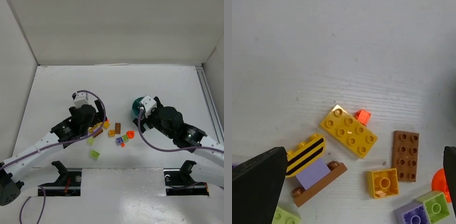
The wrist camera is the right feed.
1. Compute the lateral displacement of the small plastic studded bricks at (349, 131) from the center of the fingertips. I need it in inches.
0.9 left
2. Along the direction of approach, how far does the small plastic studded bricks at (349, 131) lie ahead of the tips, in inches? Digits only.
4.0
